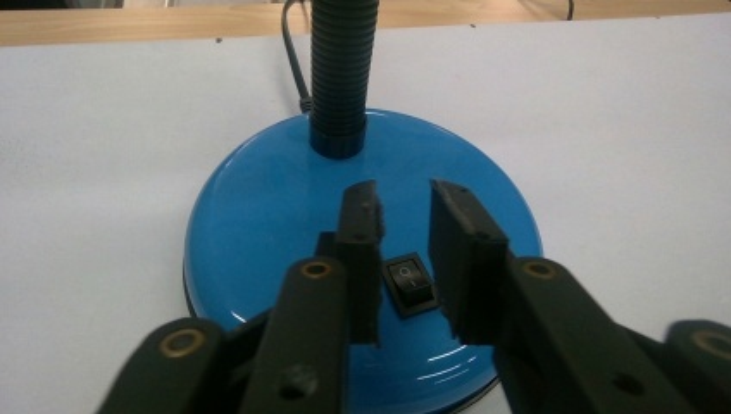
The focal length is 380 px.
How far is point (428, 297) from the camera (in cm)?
12.0
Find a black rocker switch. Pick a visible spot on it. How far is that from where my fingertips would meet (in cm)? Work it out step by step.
Where the fingertips would meet: at (399, 213), depth ≈ 11.2 cm
Black rocker switch: at (409, 283), depth ≈ 12.2 cm
Forward = object depth - fingertip depth = 12.2 - 11.2 = 1.0 cm
Right of the fingertips ≈ 0.4 cm
Down from the fingertips ≈ 2.3 cm
Total distance = √(forward² + right² + down²) = √(1.0² + 0.4² + 2.3²) = 2.5 cm
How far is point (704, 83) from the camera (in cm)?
27.6
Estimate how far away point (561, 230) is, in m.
0.18
